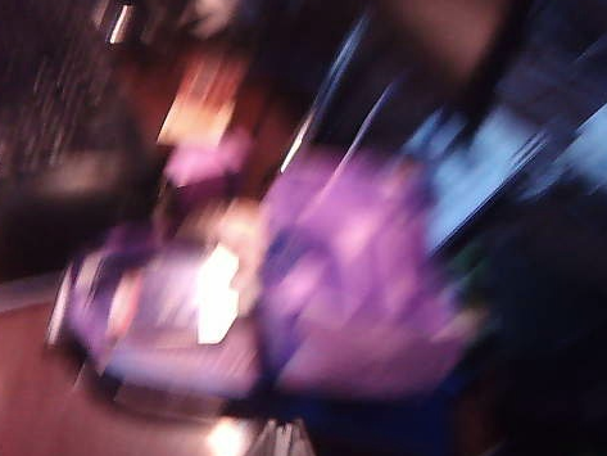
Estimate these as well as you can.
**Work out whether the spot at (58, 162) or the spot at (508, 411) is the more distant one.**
spot at (58, 162)

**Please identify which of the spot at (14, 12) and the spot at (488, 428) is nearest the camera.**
spot at (488, 428)

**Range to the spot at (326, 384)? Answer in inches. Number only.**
12.7

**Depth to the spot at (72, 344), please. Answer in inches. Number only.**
14.1

